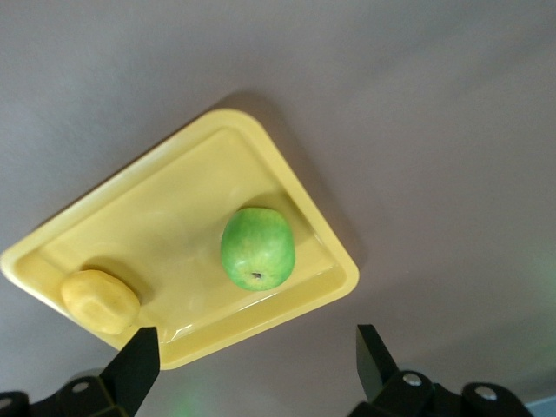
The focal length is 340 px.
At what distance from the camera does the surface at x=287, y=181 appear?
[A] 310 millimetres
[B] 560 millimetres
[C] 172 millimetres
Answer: [A]
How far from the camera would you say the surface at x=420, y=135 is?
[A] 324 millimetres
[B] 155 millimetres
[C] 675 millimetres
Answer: [A]
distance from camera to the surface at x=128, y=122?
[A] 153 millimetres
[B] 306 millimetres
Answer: [B]
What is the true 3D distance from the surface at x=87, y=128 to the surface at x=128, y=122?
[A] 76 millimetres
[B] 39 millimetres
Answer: [B]
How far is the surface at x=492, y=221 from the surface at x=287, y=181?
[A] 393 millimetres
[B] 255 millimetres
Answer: [B]
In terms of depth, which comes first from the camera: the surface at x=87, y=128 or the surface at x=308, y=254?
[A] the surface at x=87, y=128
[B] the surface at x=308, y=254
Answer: [A]
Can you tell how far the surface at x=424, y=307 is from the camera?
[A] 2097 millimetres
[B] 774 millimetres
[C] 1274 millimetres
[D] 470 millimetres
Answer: [D]
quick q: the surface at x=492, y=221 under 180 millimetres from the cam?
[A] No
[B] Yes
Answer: [A]
